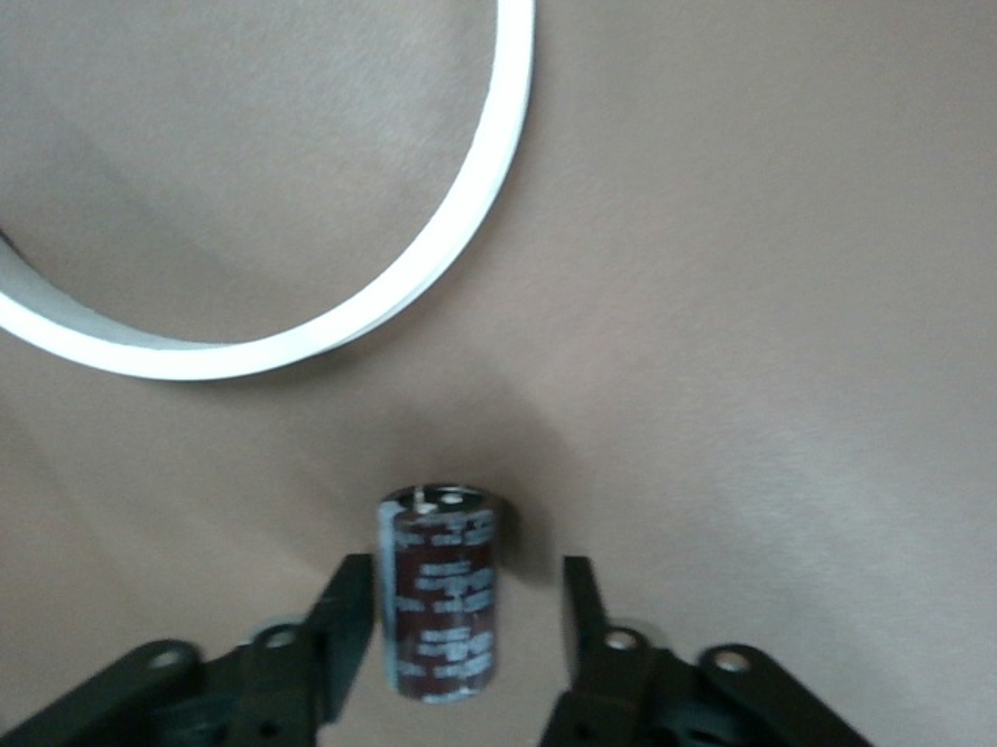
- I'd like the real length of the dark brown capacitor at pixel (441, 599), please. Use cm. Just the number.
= 5.1
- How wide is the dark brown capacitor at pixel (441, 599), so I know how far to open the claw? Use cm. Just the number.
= 2.8
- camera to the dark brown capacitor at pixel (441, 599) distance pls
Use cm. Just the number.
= 14.1
